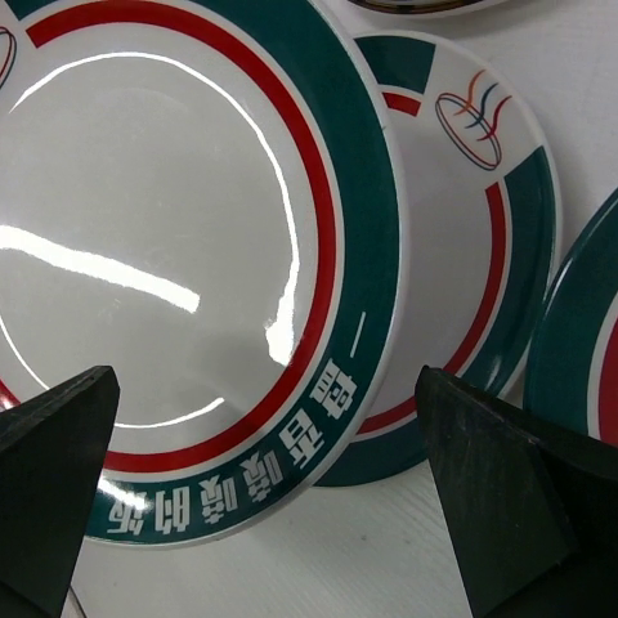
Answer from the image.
Best lateral move for the gripper to clear the green-and-red rimmed plate at (129, 186): right.
The green-rimmed plate at (604, 361), as compared with the green-and-red rimmed plate at (129, 186), is found further to the right in the image.
Toward the green-and-red rimmed plate at (129, 186), the green-rimmed plate at (604, 361) must move in the image in this vertical direction: up.
